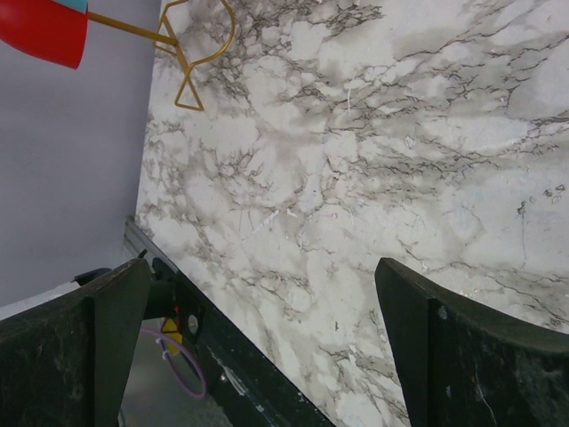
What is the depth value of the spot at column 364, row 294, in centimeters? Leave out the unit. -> 34.8
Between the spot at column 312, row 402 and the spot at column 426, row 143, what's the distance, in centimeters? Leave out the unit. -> 28.0
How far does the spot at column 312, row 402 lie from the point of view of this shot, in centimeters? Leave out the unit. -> 39.8
